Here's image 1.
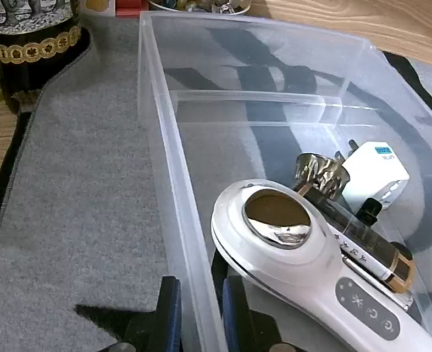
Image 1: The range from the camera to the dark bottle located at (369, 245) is 152 mm.
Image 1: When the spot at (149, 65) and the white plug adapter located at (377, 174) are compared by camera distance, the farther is the white plug adapter located at (377, 174).
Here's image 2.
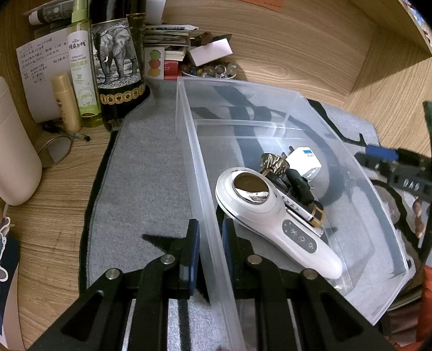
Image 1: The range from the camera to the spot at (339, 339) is 134 mm.
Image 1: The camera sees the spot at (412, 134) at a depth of 186 mm.
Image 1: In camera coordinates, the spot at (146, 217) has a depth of 176 mm.
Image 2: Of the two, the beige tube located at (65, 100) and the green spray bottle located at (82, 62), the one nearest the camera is the green spray bottle.
